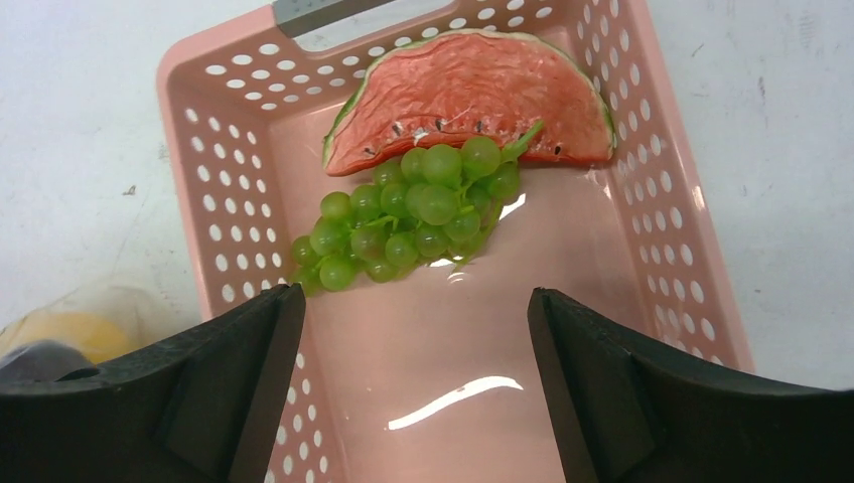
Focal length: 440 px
**Exercise: find the lateral displacement from the fingertips to the pink basket at pixel (410,339). I need it in cm. Format: JSON Positive means right.**
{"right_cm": -0.5}

**Teleop check — nudging the hand 2 centimetres forward, would it still be short of the pink basket at pixel (410,339)? Format: JSON**
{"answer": true}

**left or right of the gripper, the watermelon slice at pixel (469,83)? Format: JSON**
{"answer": "right"}

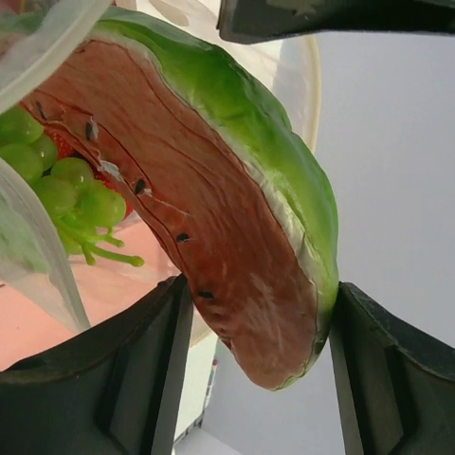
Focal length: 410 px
**Exercise: find the lateral displacement from the fingertips to the watermelon slice at pixel (150,100). I need it in cm. Format: JSON Count right as positive.**
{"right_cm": -2.5}

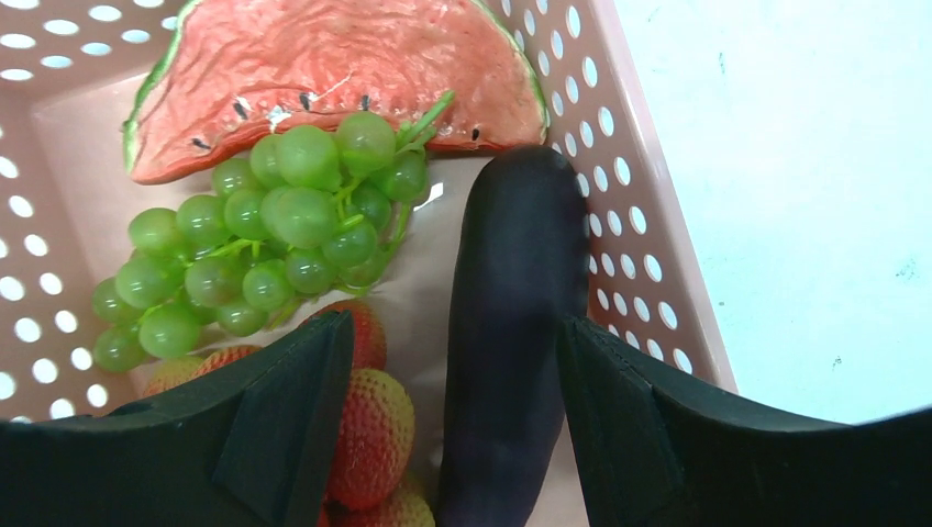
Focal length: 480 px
**Exercise: find the lateral displacement from the fingertips to the watermelon slice at pixel (273,65). I need it in cm. Format: JSON Positive means right.**
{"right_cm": -6.1}

